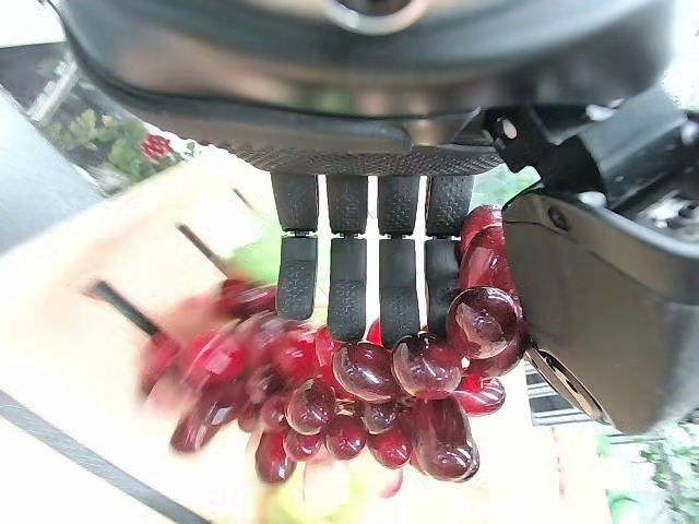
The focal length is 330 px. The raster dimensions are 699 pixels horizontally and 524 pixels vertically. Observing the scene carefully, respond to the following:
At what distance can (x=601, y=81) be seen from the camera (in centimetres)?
4.8

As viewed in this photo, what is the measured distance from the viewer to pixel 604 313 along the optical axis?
7.0cm

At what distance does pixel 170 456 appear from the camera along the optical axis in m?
0.179

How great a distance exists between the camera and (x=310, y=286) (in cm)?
12.7

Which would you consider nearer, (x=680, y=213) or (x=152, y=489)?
(x=680, y=213)

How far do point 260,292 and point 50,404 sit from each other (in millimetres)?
105

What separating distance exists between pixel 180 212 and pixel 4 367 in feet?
0.403

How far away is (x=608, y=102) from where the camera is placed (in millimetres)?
50

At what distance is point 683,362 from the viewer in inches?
2.44

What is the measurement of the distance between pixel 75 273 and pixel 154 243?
0.047m

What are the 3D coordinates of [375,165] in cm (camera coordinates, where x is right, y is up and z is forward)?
(0.2, 2.8, 8.4)

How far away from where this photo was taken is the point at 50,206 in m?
0.178

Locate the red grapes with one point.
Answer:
[377,405]

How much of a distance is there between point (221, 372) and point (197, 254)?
0.113 metres

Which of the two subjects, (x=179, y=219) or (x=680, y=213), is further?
(x=179, y=219)

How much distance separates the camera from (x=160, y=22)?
0.043m

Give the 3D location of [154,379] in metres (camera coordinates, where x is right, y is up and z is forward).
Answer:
(-0.118, -0.058, 0.184)
